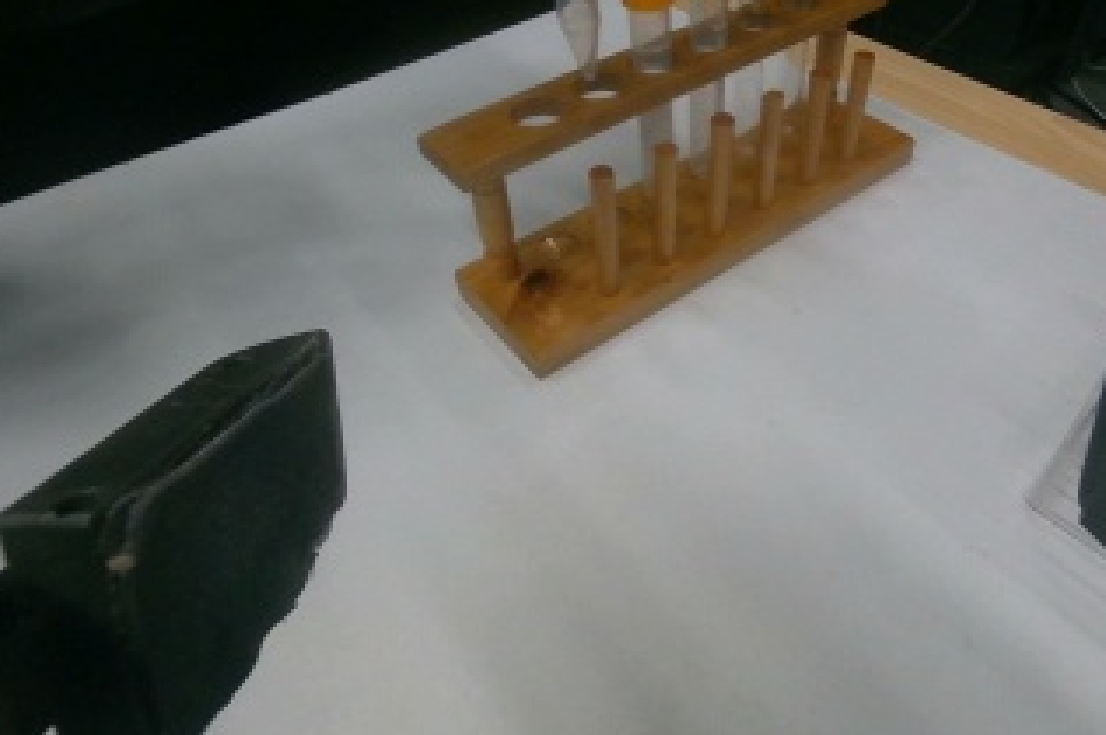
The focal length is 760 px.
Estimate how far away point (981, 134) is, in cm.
46.2
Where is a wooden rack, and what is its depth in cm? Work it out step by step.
Location: (565, 285)
Edges: (483, 253), (864, 101)
Span in the image = √((864 - 483)² + (253 - 101)²) = 410 px
Actual span ≈ 19.4 cm
Depth = focal length × actual span / span in the image = 760 × 19.4 / 410 = 36.0 cm
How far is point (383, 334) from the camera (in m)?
0.33
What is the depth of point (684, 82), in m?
0.32
